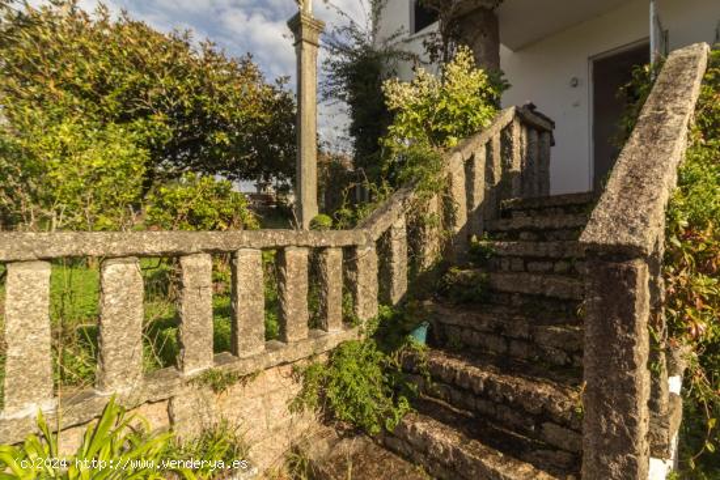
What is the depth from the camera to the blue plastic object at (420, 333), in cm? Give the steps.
Edges: (423, 321), (423, 345)
Physical size parallel to the image plane ≈ 18.7 cm
Apparent size = 345 − 321 = 24 px
Focal length ≈ 370 px
Distance from the camera = focal length × physical size ÷ apparent size = 370 × 18.7 ÷ 24 = 288.3 cm
